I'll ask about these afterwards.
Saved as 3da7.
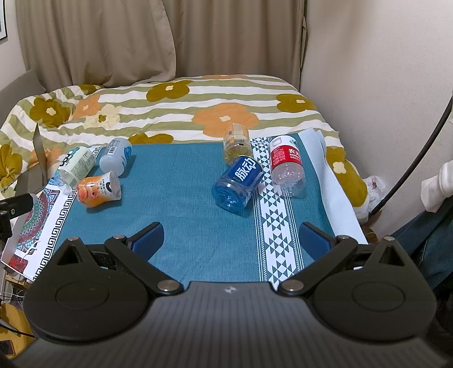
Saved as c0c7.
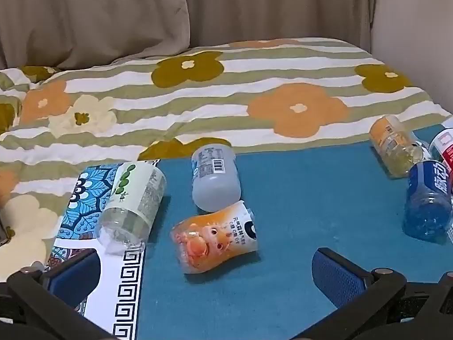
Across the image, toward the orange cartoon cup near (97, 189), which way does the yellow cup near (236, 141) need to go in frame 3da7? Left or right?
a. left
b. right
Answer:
a. left
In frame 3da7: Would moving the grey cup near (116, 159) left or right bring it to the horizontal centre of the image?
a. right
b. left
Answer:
a. right
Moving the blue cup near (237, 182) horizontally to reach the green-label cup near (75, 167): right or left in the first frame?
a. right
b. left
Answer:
b. left
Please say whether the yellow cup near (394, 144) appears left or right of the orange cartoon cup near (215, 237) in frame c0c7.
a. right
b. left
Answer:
a. right
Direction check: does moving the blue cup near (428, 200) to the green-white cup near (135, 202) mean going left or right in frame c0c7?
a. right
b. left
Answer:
b. left
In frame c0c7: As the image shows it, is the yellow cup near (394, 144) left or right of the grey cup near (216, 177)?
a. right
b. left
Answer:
a. right
